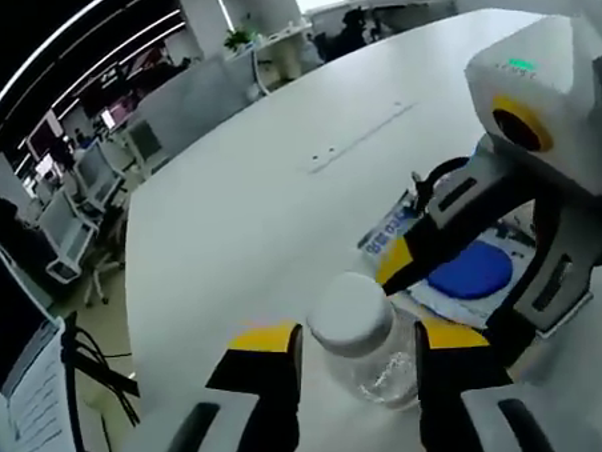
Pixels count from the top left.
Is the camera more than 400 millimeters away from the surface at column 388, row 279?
No.
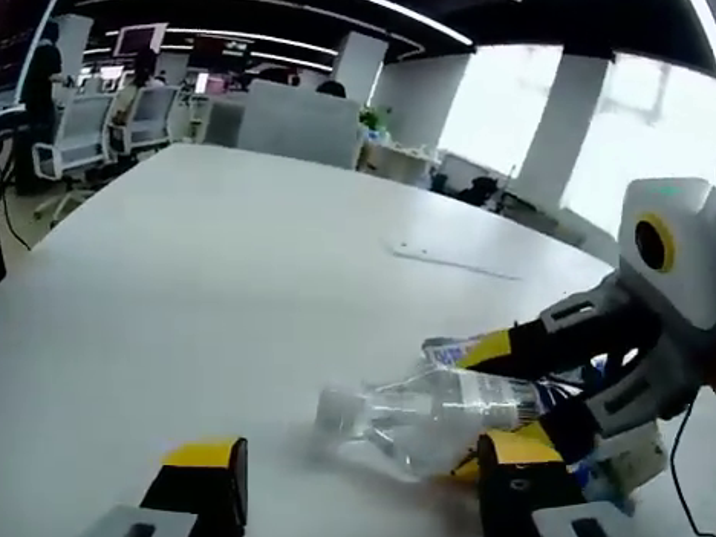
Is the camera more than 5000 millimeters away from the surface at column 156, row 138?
No.
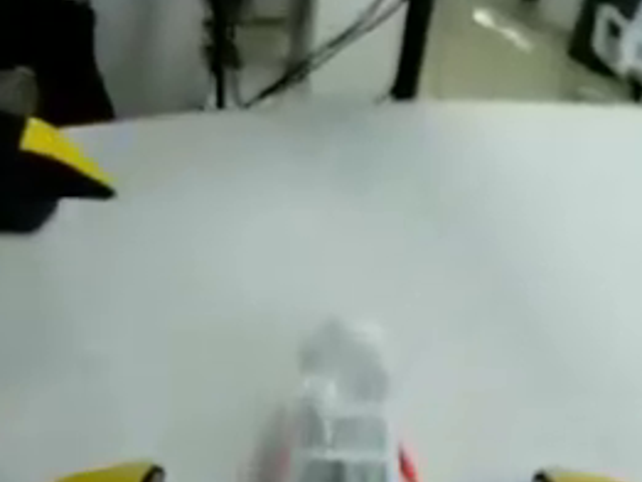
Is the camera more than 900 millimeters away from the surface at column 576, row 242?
No.
